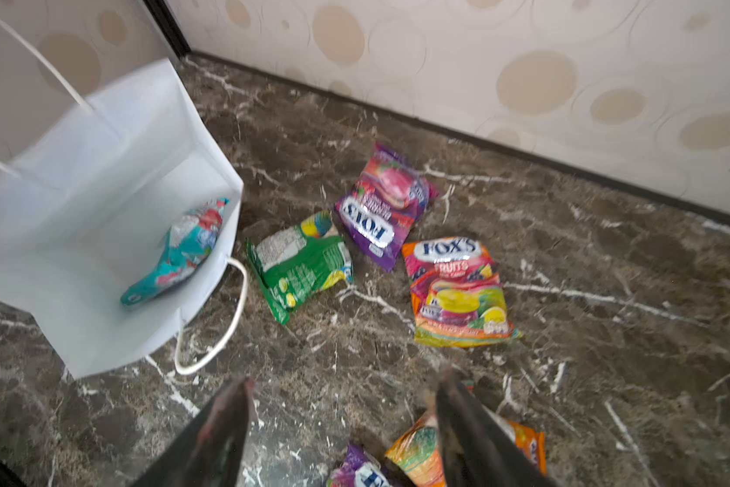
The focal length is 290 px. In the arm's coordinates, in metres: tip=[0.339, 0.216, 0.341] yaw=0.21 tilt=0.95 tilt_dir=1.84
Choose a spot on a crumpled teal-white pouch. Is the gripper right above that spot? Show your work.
Crumpled teal-white pouch: at (181, 250)
Where the gripper would land: (362, 389)
Gap right in the picture ~ -0.189 m
Gap up in the picture ~ 0.121 m
Picture right, in the arm's axes = (cos(yaw), sin(yaw)) = (cos(0.21), sin(0.21)) = (0.978, 0.208)
Picture up, in the arm's axes = (-sin(yaw), cos(yaw)) = (-0.208, 0.978)
Move = gap right * picture right + gap up * picture up = -0.189 * (0.978, 0.208) + 0.121 * (-0.208, 0.978) = (-0.210, 0.079) m
Target = tip + move = (0.339, 0.216) + (-0.210, 0.079) = (0.129, 0.295) m
Length of the move = sqrt((-0.210)**2 + 0.079**2) = 0.224 m
Lined up (within 0.02 m)? 0.224 >= 0.02, so no
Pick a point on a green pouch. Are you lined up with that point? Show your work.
Green pouch: at (301, 265)
Where the gripper would land: (362, 389)
Gap right in the picture ~ -0.082 m
Gap up in the picture ~ 0.143 m
Picture right, in the arm's axes = (cos(yaw), sin(yaw)) = (cos(0.21), sin(0.21)) = (0.978, 0.208)
Picture up, in the arm's axes = (-sin(yaw), cos(yaw)) = (-0.208, 0.978)
Move = gap right * picture right + gap up * picture up = -0.082 * (0.978, 0.208) + 0.143 * (-0.208, 0.978) = (-0.110, 0.123) m
Target = tip + move = (0.339, 0.216) + (-0.110, 0.123) = (0.229, 0.339) m
Length of the move = sqrt((-0.110)**2 + 0.123**2) = 0.165 m
Lined up (within 0.02 m)? 0.165 >= 0.02, so no
